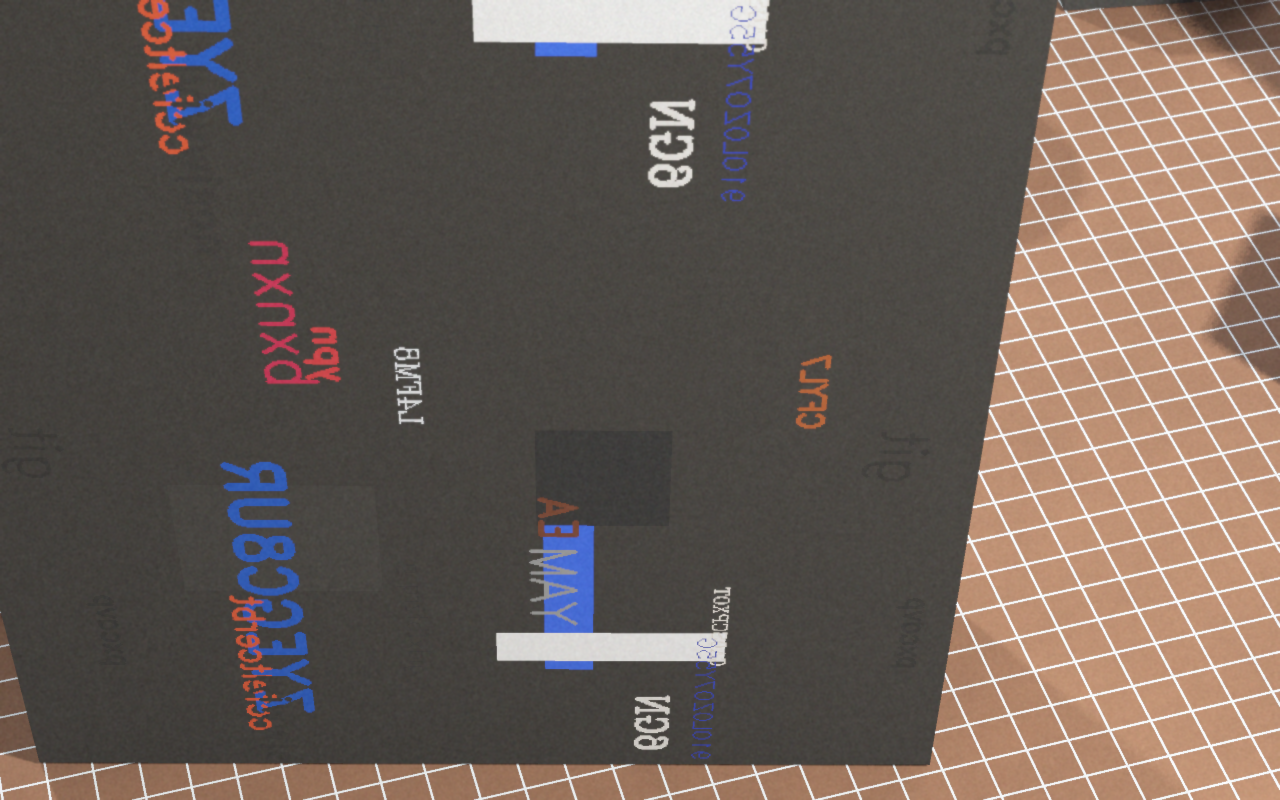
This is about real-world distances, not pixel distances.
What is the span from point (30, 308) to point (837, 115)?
161mm

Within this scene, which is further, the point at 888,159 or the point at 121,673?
the point at 121,673

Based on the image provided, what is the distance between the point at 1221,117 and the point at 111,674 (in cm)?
38.0

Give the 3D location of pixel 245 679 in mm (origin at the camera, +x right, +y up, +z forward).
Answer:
(-89, -63, 595)

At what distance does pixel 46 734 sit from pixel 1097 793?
0.808 feet

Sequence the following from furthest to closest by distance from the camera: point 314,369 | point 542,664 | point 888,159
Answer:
point 542,664, point 314,369, point 888,159

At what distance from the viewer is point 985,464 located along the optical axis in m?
0.69

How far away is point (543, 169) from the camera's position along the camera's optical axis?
1.584 ft

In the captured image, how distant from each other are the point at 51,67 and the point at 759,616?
20.4 centimetres

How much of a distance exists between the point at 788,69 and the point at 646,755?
209 mm

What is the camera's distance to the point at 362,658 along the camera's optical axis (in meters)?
0.59

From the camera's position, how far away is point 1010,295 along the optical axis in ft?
2.40

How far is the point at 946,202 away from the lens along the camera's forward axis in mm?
490

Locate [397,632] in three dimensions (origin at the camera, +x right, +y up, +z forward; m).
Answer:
(-0.054, -0.052, 0.583)

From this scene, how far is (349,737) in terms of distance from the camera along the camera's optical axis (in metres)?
0.61

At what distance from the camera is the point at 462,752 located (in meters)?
0.62

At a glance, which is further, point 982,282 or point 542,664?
point 542,664

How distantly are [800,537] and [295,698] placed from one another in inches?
4.96

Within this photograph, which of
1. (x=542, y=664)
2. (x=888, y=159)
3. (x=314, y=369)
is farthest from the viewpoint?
(x=542, y=664)

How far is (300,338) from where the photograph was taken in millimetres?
515

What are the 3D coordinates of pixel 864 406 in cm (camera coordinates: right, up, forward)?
(4.5, -0.1, 53.0)

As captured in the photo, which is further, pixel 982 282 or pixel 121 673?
pixel 121 673

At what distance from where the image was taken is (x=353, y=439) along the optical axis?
53.6cm
